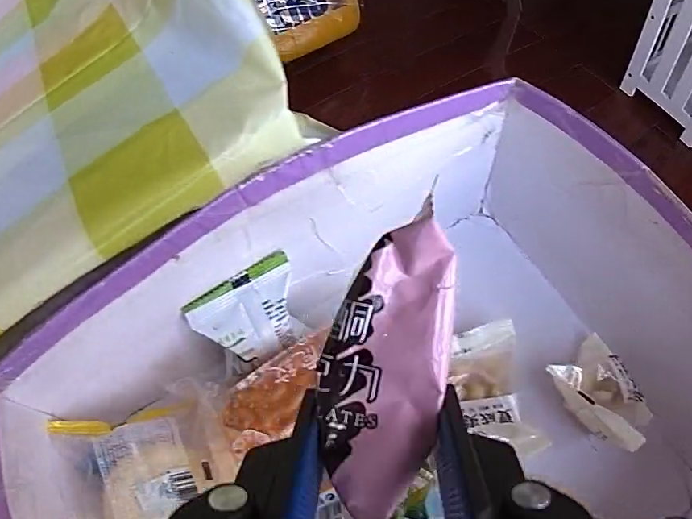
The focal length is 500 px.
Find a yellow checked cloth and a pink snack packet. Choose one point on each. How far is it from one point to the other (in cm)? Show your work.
Yellow checked cloth: pixel (36, 62), depth ≈ 21.7 cm
Pink snack packet: pixel (385, 357), depth ≈ 10.8 cm
Gap across the image ≈ 24.9 cm
Depth gap = 21.7 - 10.8 = 10.9 cm
Total distance = √(gap across the image² + depth gap²) = √(24.9² + 10.9²) = 27.2 cm
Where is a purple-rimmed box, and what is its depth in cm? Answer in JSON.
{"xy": [569, 241], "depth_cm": 26.5}
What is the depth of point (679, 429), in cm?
24.0
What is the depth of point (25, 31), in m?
0.234
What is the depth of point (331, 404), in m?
0.108
